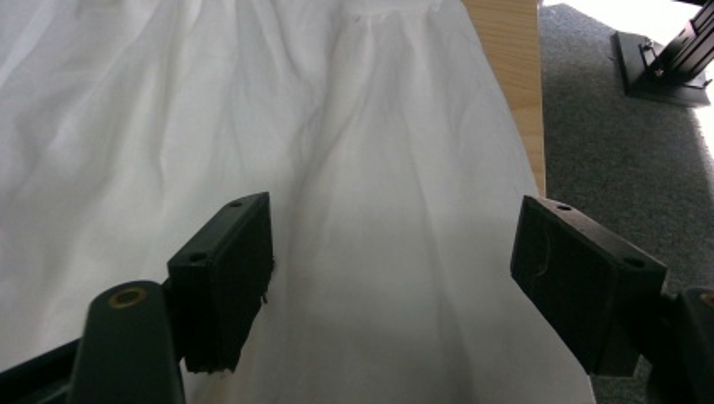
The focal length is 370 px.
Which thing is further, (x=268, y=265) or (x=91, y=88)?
(x=91, y=88)

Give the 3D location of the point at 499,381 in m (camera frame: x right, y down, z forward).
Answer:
(0.045, 0.057, 0.115)

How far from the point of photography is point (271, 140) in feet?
0.49

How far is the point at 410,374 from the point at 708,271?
1.05 m

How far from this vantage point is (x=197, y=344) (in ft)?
0.22

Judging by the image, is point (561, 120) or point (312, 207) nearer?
point (312, 207)

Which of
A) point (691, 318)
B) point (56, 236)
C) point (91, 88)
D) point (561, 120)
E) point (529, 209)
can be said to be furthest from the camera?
point (561, 120)

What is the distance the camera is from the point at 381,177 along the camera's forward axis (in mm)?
143

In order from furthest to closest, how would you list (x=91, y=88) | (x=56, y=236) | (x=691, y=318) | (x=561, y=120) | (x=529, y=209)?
(x=561, y=120)
(x=91, y=88)
(x=56, y=236)
(x=529, y=209)
(x=691, y=318)

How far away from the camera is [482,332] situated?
119 mm

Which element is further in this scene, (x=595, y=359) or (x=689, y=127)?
(x=689, y=127)

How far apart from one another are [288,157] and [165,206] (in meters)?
0.05

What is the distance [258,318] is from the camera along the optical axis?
11.9 cm

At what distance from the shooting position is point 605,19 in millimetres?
1287

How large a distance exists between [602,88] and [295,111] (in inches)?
50.71

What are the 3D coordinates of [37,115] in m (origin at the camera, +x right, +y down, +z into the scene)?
(-0.125, -0.034, 0.143)

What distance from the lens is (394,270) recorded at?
0.12 metres

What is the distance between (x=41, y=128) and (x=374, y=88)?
0.443ft

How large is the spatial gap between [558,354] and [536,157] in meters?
0.08

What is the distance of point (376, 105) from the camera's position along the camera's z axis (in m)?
0.16

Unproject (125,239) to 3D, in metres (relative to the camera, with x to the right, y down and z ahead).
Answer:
(-0.079, 0.013, 0.125)

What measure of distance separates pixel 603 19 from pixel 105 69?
1.61m

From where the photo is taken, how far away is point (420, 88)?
0.17m
